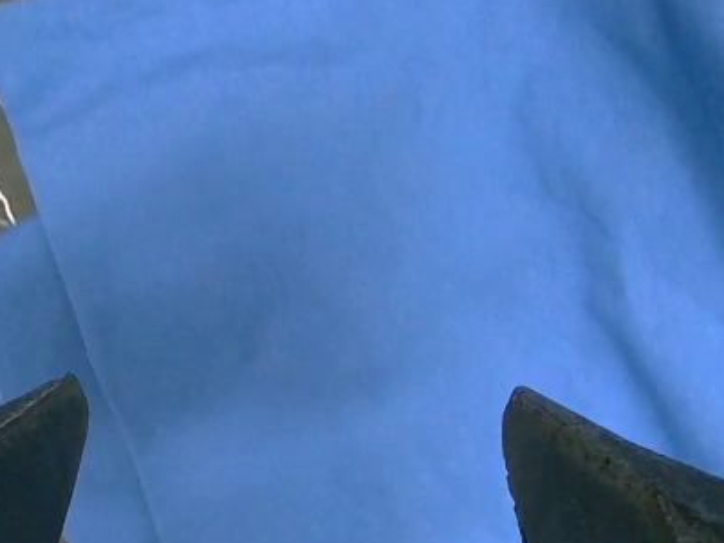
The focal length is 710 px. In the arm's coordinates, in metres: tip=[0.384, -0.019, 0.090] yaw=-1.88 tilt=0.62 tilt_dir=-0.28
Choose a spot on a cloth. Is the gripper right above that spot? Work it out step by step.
Cloth: at (389, 152)
Where the gripper would land: (296, 327)
Gap right in the image ≈ 0.025 m
Gap up in the image ≈ 0.051 m
Image right, in the arm's axes = (cos(yaw), sin(yaw)) = (cos(-1.88), sin(-1.88)) = (-0.304, -0.953)
Image up, in the arm's axes = (-sin(yaw), cos(yaw)) = (0.953, -0.304)
Move = gap right × image right + gap up × image up = 0.025 × (-0.304, -0.953) + 0.051 × (0.953, -0.304) = (0.041, -0.039) m
New position = tip + move = (0.384, -0.019) + (0.041, -0.039) = (0.425, -0.058) m
Length of the move = √(0.041² + (-0.039)²) = 0.057 m
Lined up (within 0.02 m)? 0.057 ≥ 0.02, so no
